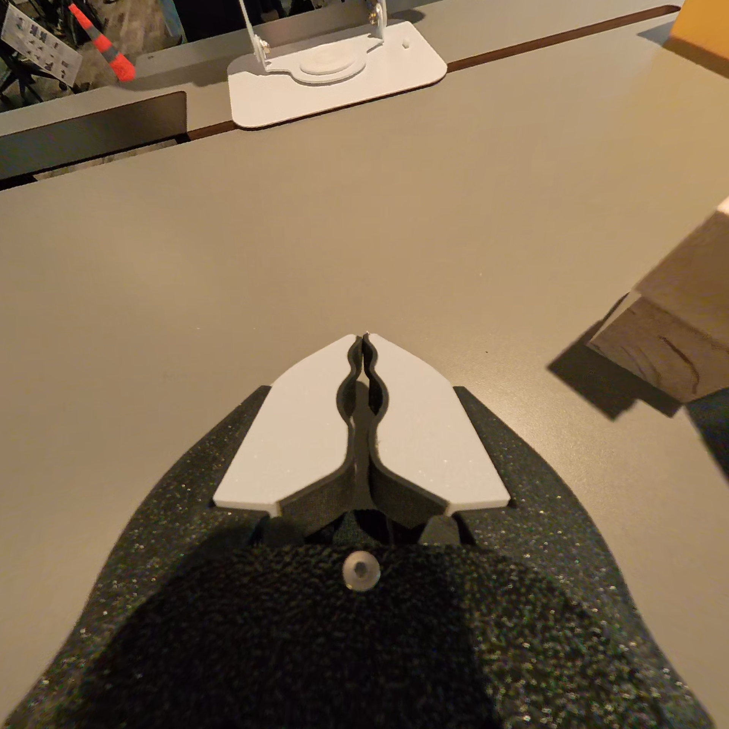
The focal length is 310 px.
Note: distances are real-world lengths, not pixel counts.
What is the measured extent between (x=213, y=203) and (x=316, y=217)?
0.317ft

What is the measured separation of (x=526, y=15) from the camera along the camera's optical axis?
35.2cm

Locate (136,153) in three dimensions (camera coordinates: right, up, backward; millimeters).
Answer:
(-240, 222, -322)

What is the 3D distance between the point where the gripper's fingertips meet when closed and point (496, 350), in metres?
0.082

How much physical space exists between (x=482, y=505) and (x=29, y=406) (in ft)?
0.872

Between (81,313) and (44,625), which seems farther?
(81,313)

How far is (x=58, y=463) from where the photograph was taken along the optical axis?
0.565ft

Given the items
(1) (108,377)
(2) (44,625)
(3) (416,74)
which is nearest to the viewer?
(2) (44,625)

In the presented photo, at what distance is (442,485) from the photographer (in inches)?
2.69

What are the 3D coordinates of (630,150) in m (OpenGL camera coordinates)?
(0.206, 0.166, -0.237)

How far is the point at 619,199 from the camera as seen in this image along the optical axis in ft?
0.709

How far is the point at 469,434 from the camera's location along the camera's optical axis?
0.266 feet

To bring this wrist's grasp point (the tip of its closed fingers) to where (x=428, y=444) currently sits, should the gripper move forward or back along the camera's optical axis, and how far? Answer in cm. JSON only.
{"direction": "back", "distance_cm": 6.6}

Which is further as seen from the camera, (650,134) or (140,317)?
(650,134)

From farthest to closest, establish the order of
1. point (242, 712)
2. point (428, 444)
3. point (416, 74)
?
point (416, 74) > point (428, 444) > point (242, 712)

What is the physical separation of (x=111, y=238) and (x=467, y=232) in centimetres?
28.5

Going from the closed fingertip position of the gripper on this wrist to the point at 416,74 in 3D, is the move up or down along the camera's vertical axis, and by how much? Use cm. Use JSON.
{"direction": "up", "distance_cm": 28.6}

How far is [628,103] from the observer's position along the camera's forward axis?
26.2cm

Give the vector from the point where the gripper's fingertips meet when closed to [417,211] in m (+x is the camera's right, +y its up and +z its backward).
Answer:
(0.041, 0.106, -0.088)

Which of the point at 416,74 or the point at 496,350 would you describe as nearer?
the point at 496,350

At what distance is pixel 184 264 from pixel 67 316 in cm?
8.9

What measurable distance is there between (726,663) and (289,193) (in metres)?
0.351

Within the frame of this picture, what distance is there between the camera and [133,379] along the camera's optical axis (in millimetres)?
192

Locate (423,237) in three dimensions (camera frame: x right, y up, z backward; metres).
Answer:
(0.042, 0.091, -0.220)

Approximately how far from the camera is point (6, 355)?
21.0 cm

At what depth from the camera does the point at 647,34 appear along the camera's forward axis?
30.7cm

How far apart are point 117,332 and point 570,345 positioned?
288 mm
